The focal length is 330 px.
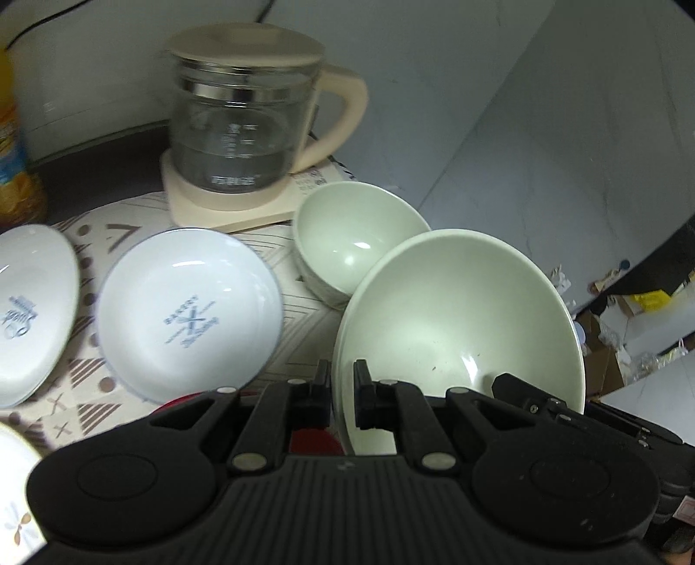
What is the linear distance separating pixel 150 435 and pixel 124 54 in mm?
421

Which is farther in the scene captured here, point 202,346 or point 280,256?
point 280,256

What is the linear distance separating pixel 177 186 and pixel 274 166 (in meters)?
0.12

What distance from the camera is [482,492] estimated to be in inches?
1.86

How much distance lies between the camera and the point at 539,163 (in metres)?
0.70

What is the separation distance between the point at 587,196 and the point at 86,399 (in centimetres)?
100.3

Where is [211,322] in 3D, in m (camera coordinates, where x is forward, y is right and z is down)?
(0.292, -0.127, 0.032)

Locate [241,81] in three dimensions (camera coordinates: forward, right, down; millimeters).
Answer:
(212, -83, -169)

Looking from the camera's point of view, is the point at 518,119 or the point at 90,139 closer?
the point at 90,139

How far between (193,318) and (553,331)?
11.73 inches

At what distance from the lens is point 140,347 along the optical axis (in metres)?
0.25

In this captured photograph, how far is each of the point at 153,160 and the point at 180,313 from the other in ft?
0.77

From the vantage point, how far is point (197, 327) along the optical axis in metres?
0.28

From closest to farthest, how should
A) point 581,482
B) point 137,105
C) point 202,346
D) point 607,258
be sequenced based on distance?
point 581,482 < point 202,346 < point 137,105 < point 607,258

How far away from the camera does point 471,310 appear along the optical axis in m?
0.20

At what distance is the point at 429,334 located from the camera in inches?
7.98

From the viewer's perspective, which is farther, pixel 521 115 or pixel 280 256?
pixel 521 115

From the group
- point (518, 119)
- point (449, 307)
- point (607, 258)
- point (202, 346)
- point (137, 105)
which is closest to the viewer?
point (449, 307)

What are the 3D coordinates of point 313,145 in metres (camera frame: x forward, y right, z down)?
(0.372, -0.038, -0.179)

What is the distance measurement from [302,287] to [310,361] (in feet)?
0.27

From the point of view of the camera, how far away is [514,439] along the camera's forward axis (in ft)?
0.20

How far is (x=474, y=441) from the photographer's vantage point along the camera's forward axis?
69 mm

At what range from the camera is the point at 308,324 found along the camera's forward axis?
12.79 inches
